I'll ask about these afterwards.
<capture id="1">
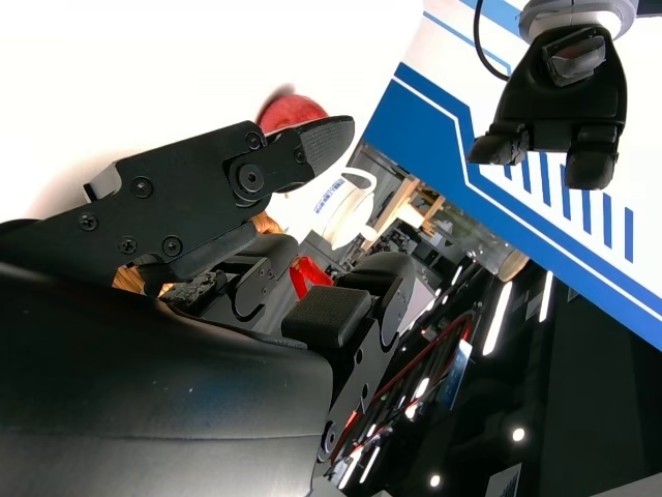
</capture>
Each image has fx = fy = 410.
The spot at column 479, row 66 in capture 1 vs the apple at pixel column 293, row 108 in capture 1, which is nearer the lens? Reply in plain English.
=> Closer: the apple at pixel column 293, row 108 in capture 1
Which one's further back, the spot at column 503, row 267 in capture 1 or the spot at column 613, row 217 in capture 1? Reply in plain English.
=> I think the spot at column 503, row 267 in capture 1.
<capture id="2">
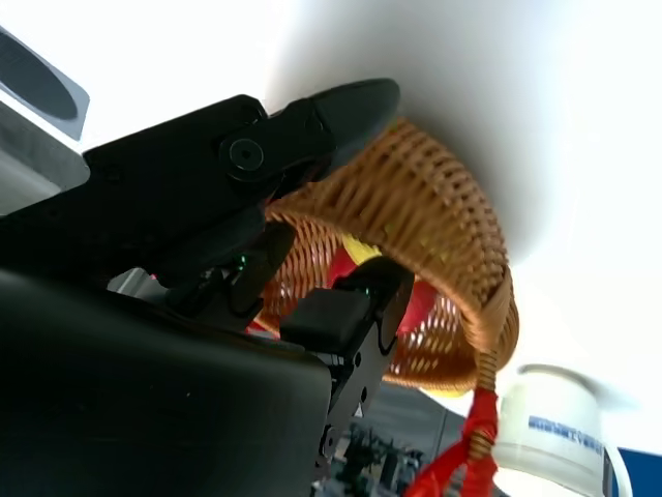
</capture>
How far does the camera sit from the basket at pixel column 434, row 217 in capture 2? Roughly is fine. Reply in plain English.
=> 6 inches, roughly.
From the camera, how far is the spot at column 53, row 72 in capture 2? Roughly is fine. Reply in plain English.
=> I'd say 11 inches.
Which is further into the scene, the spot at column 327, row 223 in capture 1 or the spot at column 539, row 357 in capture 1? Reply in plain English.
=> The spot at column 539, row 357 in capture 1, I'd say.
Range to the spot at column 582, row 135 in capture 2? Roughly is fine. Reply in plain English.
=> Estimated at 7 inches.
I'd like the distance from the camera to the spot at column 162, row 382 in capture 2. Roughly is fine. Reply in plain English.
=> It's about 3 inches away.
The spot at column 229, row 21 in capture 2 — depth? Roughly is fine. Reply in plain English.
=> Close to 8 inches.
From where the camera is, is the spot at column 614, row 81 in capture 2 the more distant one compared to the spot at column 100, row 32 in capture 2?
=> Nope
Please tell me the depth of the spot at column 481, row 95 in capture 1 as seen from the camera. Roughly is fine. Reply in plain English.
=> It's roughly 43 inches from the lens.
